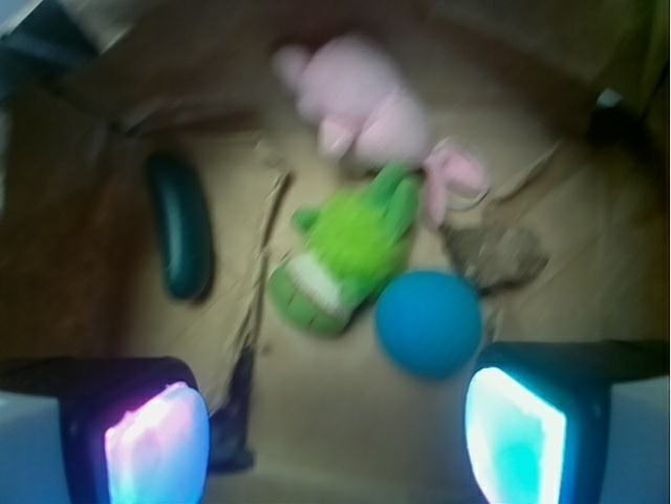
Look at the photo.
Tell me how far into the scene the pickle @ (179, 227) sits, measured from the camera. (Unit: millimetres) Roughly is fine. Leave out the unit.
159
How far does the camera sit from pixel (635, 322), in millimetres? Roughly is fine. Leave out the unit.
138
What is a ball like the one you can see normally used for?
It's normally used for playing, such as throwing, rolling or catching.
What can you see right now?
I see my two glowing gripper fingers above what looks like a cardboard box holding a pink plush toy, a green plush toy, a blue ball, a dark green elongated object, a brown crumpled-looking item and a thin stick-like item with a dark end.
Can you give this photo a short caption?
Toys in a cardboard box
